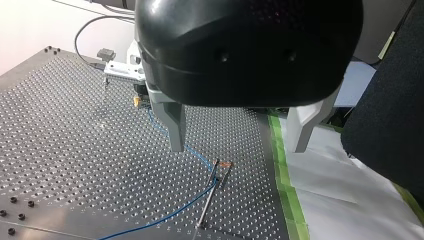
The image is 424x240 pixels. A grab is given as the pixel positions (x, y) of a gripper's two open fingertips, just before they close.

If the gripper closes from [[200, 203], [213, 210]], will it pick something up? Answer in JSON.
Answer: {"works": true}

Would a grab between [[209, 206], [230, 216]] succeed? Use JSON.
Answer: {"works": false, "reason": "finger_hits_object"}

